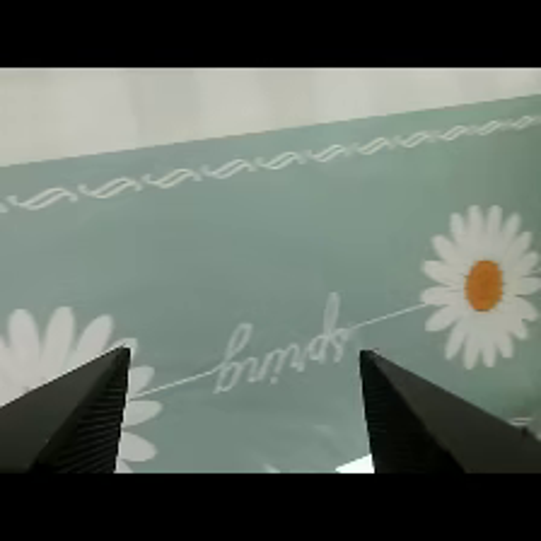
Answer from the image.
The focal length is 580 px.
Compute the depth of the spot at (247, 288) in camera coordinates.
34.6 centimeters.
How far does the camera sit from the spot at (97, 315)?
30.9 centimeters.
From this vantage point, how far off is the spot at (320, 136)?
36.4 centimeters.
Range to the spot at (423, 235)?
40.3 centimeters.
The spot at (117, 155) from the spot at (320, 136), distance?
12.9 centimeters.
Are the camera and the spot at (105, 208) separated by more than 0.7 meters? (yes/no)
No.
